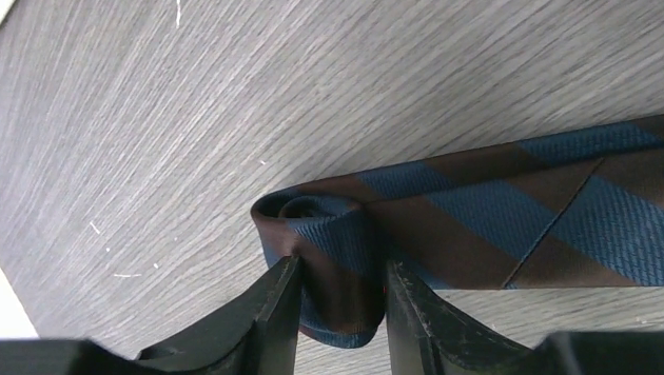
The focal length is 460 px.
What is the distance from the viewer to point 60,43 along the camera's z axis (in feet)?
0.894

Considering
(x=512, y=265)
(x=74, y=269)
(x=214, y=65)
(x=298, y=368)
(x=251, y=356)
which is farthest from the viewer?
(x=74, y=269)

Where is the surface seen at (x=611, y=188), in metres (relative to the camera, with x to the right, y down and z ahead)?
(0.071, 0.000, 0.112)

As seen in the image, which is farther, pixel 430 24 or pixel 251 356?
pixel 430 24

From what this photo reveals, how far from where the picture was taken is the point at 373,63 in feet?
0.511

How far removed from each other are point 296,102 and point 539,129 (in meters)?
0.091

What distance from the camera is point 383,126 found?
16.0cm

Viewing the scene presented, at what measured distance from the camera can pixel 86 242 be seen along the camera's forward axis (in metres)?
0.333

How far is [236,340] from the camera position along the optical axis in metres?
0.079

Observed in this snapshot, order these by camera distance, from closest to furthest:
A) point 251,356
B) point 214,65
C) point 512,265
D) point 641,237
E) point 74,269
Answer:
1. point 251,356
2. point 641,237
3. point 512,265
4. point 214,65
5. point 74,269

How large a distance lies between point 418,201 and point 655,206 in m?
0.065

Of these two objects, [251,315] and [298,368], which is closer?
[251,315]

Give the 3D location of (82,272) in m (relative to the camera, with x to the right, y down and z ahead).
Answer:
(-0.192, 0.066, 0.354)

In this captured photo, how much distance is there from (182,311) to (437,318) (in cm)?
22.8

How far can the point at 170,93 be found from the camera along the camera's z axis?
0.226 m

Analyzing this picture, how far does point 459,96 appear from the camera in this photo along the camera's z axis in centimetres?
14.1

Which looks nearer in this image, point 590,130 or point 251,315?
point 251,315

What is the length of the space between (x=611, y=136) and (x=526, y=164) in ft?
0.074

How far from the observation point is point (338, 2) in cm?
15.8

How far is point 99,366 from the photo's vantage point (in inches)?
1.41

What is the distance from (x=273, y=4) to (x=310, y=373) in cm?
16.9

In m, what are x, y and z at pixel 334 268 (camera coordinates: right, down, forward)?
(0.001, 0.025, 0.142)

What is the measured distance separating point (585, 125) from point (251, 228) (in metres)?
0.149
